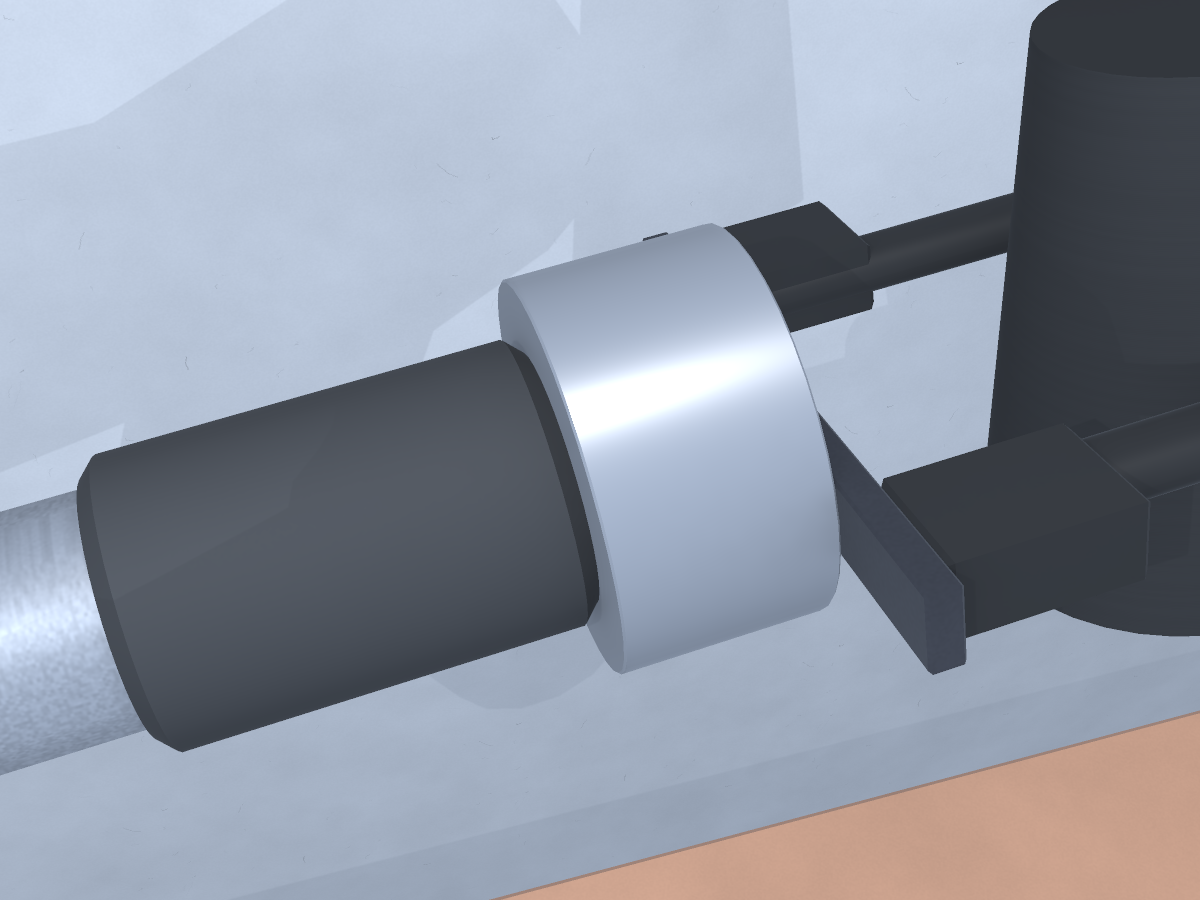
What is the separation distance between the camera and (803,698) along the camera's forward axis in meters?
0.747

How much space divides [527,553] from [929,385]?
399 mm

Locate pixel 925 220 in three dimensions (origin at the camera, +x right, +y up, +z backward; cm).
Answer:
(6.5, 4.6, -31.3)

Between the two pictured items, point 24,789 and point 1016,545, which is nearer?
point 1016,545

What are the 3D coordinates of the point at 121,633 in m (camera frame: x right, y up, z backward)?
(-0.070, -0.027, -0.230)

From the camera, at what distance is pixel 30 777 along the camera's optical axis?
618 mm

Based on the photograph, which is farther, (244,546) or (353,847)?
(353,847)

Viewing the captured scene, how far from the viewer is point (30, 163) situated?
432 millimetres

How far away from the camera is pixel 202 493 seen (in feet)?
0.774

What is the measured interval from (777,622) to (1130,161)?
0.093 metres

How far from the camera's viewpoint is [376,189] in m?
0.472

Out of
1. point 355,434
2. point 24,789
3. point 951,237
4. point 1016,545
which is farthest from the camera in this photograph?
point 24,789

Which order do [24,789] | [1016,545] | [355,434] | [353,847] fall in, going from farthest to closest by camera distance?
[353,847]
[24,789]
[355,434]
[1016,545]

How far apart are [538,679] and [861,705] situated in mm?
183

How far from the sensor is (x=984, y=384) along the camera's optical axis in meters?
0.622

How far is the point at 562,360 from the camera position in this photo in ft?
0.775

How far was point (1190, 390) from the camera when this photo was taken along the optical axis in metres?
0.260

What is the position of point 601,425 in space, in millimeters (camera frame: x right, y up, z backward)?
(0, 4, -233)

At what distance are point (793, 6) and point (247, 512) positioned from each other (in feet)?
0.973

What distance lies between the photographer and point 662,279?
0.246m

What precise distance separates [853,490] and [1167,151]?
2.85 inches

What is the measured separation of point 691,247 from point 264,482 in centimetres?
7.7
